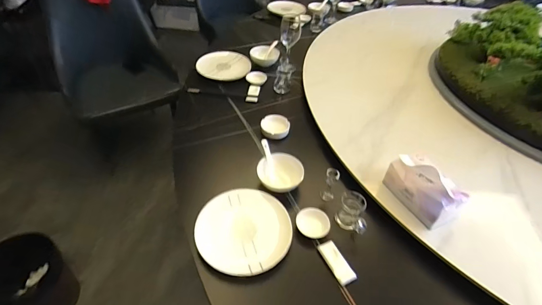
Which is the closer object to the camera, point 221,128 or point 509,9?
point 221,128

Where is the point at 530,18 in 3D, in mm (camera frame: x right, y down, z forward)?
(925, -477, 1085)

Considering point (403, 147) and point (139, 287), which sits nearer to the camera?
point (403, 147)

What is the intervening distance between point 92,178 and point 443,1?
2362mm

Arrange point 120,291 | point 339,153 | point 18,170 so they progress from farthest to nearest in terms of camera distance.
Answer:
point 18,170, point 120,291, point 339,153

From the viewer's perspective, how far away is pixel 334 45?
4.060 feet

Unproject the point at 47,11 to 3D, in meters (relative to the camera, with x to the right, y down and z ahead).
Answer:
(-1.053, -0.667, 1.433)

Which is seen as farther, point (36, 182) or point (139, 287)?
point (36, 182)

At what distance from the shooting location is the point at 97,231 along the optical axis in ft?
4.792

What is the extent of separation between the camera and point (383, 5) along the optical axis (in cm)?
180.6

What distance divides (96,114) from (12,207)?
0.739 meters

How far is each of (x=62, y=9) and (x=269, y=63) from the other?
106.0cm

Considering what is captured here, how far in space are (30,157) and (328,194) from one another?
1972 millimetres

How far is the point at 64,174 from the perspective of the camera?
5.169ft

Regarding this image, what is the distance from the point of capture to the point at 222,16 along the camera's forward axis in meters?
2.282

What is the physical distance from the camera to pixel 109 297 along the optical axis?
1.277 meters

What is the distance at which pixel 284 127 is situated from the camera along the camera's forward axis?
0.897m

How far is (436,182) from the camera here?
642 mm

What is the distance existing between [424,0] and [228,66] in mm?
1663

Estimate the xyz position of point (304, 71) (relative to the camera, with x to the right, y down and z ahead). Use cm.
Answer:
(12.5, -30.0, 112.7)

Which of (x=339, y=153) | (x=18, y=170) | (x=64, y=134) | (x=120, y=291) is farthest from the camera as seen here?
(x=18, y=170)

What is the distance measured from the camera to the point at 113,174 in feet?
5.631

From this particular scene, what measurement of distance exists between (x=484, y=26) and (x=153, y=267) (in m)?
1.646
